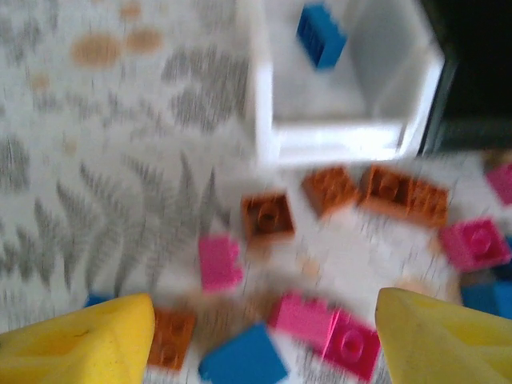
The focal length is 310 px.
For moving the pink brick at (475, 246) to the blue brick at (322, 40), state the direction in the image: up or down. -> up
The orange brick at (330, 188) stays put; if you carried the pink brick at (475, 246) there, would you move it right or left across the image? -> left
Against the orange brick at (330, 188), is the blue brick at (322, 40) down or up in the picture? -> up
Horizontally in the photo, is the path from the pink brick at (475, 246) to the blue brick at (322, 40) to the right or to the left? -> left
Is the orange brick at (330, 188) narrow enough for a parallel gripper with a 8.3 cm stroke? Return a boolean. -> true
